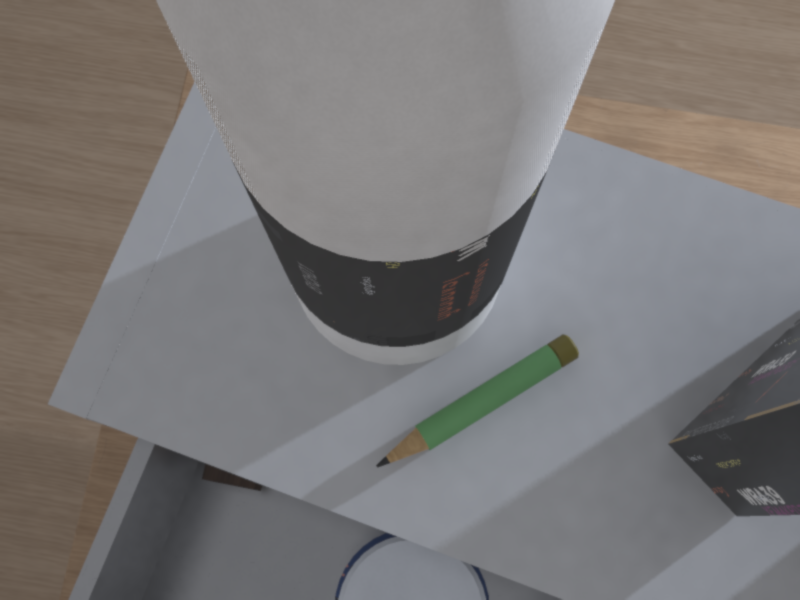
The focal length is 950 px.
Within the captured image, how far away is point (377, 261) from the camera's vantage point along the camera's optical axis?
23.4cm

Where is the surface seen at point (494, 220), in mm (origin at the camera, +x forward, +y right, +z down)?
(227, 23, -19)

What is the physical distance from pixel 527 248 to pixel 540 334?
0.037m

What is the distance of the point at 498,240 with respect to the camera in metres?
0.251

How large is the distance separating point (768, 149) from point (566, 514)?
76.6 cm

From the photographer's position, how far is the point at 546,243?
0.396m

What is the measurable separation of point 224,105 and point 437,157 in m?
0.041

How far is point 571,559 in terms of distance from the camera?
1.204 ft

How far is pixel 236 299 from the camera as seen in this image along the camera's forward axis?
1.285 feet

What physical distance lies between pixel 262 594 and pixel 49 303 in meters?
1.530

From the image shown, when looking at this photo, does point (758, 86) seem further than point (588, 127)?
Yes

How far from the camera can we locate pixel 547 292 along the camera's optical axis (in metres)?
0.391

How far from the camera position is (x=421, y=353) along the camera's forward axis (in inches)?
14.37

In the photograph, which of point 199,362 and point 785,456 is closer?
point 785,456

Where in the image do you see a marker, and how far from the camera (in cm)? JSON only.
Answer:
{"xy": [485, 398], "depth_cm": 37.0}

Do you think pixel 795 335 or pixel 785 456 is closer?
pixel 785 456

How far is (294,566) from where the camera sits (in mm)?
498

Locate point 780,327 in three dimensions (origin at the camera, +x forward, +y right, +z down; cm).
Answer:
(38.8, 15.6, 1.1)
